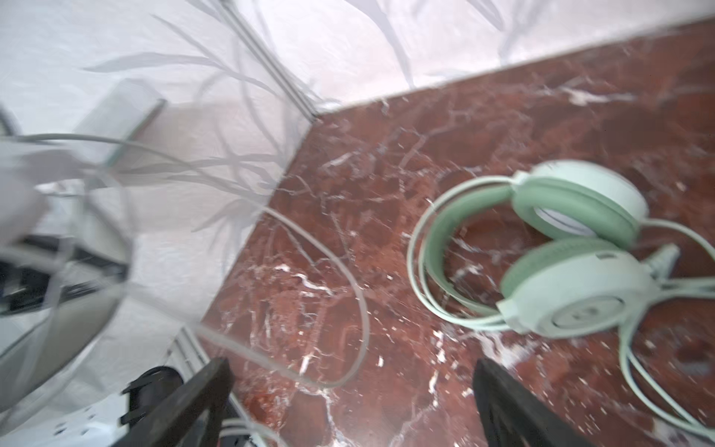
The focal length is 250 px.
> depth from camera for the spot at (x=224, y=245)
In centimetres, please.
76.0 centimetres
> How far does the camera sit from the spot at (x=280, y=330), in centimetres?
48.6 centimetres
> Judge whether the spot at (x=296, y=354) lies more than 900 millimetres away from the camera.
No
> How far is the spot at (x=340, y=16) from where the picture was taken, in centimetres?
56.8 centimetres
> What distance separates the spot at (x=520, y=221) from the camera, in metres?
0.330 metres
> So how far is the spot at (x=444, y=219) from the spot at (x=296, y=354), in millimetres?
322 millimetres
